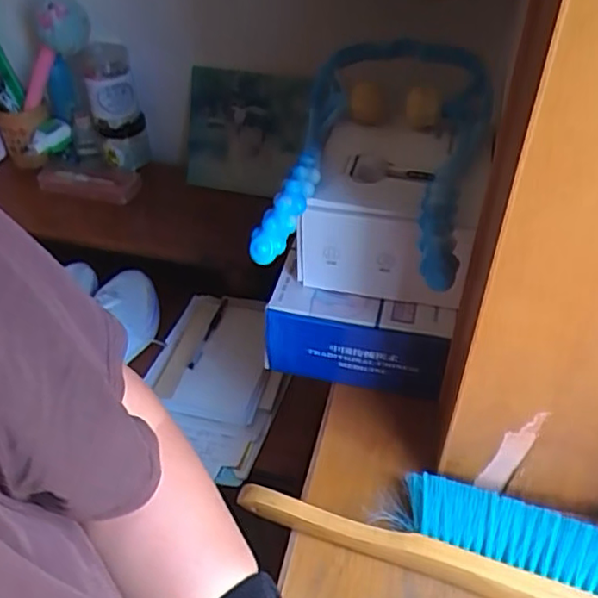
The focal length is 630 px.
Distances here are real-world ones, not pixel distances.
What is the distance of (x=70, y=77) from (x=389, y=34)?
2.253 feet

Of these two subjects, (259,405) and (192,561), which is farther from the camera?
(259,405)

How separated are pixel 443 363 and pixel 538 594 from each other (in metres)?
0.211

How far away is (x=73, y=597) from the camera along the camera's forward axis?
0.834 ft

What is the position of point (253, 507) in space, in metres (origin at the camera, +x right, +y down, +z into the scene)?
(-0.039, 0.180, 0.547)

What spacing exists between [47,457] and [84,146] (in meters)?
1.049

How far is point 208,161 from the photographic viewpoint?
1123mm

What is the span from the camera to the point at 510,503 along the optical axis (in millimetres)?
532

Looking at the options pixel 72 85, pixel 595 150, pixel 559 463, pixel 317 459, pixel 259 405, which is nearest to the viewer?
pixel 595 150

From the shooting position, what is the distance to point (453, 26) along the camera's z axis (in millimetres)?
639

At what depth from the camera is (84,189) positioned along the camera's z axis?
1.151 m

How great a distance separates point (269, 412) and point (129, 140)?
585 mm

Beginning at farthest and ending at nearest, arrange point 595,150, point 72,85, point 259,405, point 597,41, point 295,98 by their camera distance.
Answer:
point 72,85, point 295,98, point 259,405, point 595,150, point 597,41

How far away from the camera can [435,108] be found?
0.642 meters

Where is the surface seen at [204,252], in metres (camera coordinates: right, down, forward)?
(-0.154, -0.077, 1.032)

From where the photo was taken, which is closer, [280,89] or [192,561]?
[192,561]

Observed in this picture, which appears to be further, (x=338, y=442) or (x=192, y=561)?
(x=338, y=442)

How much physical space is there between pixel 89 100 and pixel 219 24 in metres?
0.328

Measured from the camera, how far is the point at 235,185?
3.619 feet

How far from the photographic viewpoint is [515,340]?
0.442 metres

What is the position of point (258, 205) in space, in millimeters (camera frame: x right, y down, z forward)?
(-70, -159, 1076)

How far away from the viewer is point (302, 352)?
25.15 inches

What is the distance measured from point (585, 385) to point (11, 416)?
37.7 cm
